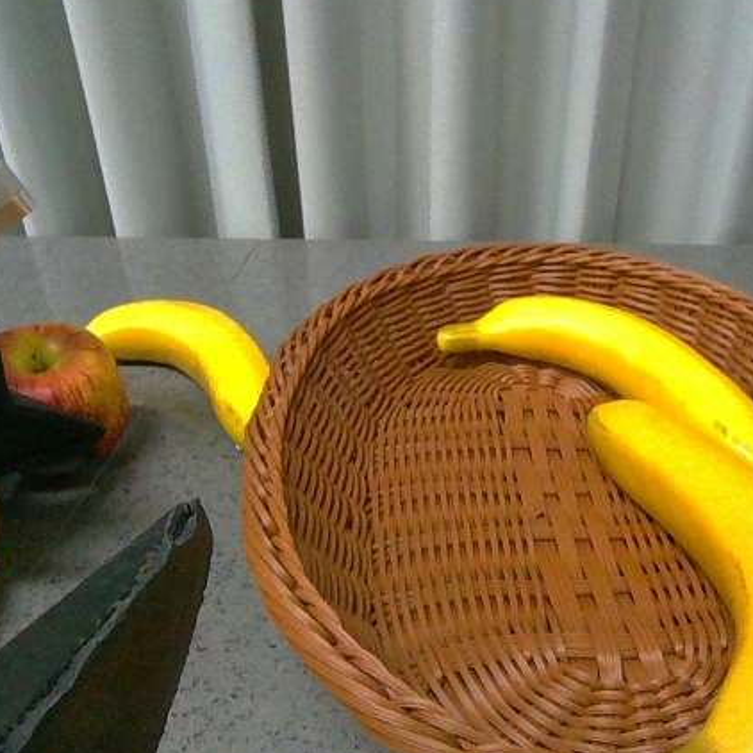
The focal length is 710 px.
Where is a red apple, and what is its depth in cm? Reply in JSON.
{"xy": [57, 364], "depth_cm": 33.5}
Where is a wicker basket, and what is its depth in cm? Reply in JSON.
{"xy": [455, 570], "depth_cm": 28.8}
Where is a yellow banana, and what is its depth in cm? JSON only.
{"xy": [605, 343], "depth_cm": 38.4}
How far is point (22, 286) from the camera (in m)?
0.56
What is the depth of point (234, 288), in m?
0.56
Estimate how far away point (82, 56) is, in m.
0.57
